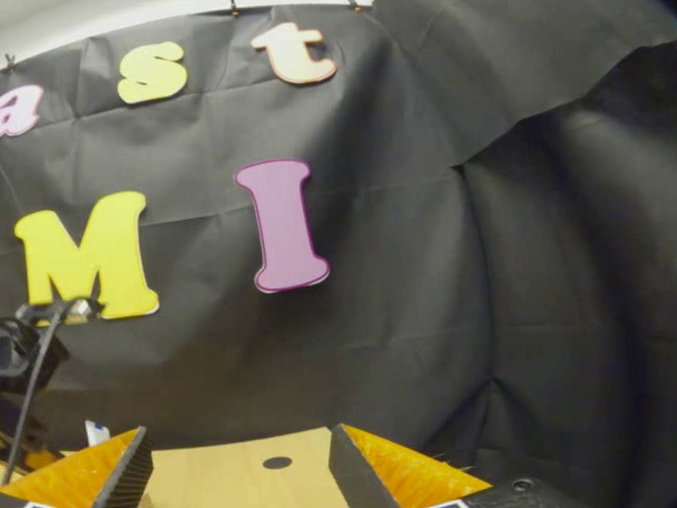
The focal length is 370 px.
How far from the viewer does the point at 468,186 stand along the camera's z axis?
764mm

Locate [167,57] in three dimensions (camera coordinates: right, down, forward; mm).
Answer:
(-458, -688, 829)

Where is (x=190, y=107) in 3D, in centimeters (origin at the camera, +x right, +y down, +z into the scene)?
(-36.2, -44.9, 81.1)

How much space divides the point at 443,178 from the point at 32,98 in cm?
121.4

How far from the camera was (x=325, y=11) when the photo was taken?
0.950 m

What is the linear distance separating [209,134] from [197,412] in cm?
73.6

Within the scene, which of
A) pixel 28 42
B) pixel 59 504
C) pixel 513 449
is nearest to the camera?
pixel 59 504

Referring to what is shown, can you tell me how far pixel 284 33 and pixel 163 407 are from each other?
120.0cm

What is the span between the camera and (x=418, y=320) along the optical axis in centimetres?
72.3

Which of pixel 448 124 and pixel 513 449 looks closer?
pixel 513 449

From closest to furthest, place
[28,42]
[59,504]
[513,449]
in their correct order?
[59,504]
[513,449]
[28,42]

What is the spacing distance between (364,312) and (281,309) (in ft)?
0.567

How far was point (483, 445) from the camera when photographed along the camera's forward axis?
2.235ft

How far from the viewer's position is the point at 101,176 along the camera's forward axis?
2.316 feet

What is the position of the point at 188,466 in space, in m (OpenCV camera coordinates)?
(-0.250, 0.451, 0.510)

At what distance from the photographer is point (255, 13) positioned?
93.8 centimetres

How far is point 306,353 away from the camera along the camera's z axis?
69.7cm

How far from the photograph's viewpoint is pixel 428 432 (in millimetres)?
680

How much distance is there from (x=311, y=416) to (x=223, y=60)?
108.4 cm

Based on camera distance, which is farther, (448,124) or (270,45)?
(270,45)

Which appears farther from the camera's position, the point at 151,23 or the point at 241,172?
the point at 151,23

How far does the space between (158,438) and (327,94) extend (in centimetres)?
100.8

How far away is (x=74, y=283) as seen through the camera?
621 millimetres
